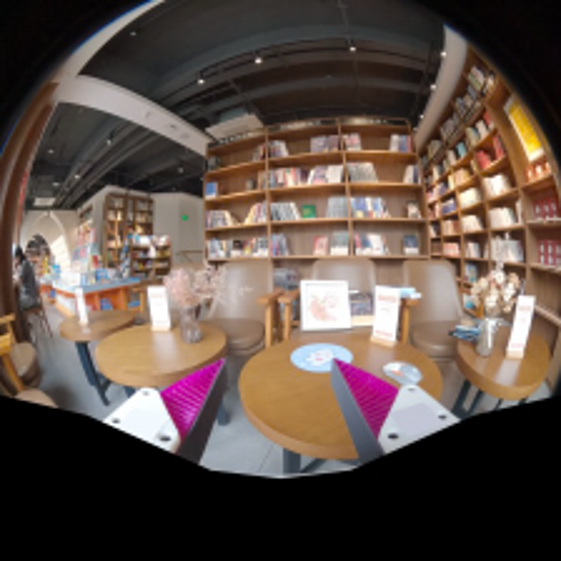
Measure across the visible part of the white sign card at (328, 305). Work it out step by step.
Actual size ~ 28.5 cm
Edge pixels: (301, 305), (349, 305)
Apparent size = 349 - 301 = 48 px
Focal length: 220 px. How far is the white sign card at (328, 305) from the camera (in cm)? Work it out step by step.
Depth = focal length * actual size / apparent size = 220 * 28.5 / 48 = 130.6 cm
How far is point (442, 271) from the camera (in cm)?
119.6
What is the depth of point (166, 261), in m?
5.756
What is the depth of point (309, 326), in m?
1.188
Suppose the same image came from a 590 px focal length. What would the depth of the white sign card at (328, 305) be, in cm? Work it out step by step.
Depth = focal length * actual size / apparent size = 590 * 28.5 / 48 = 350.3 cm
